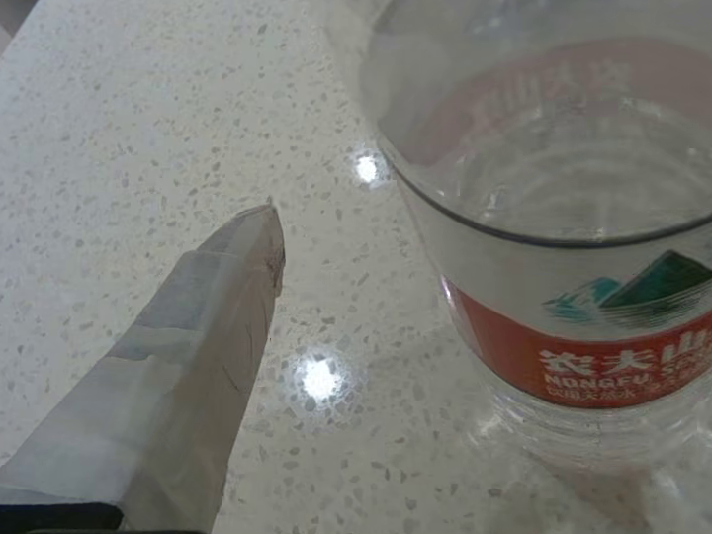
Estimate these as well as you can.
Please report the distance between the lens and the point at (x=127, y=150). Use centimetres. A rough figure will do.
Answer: 29 centimetres.
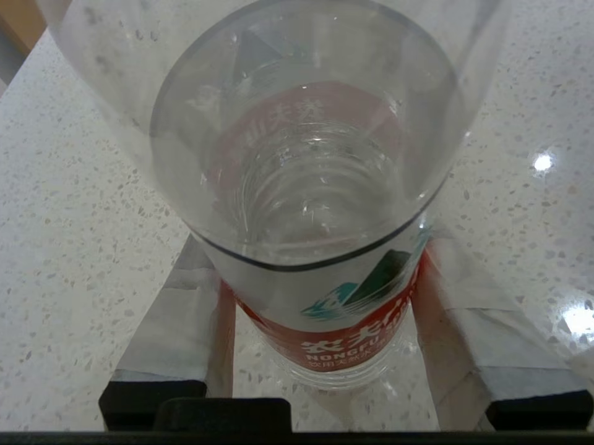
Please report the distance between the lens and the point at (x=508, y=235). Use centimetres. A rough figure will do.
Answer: 18 centimetres.
